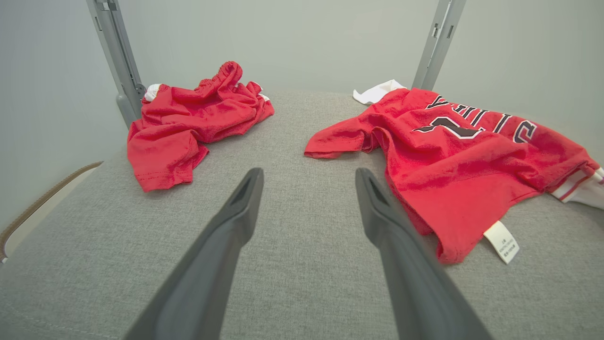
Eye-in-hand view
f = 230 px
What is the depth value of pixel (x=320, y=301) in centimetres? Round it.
18 cm
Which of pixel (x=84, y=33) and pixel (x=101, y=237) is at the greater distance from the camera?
Pixel (x=84, y=33)
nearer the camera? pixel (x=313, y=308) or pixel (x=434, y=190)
Pixel (x=313, y=308)
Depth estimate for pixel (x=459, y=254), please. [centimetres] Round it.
19 cm
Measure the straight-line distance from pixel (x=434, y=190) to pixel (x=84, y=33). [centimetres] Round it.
85 cm
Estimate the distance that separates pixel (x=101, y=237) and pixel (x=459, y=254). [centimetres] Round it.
31 cm
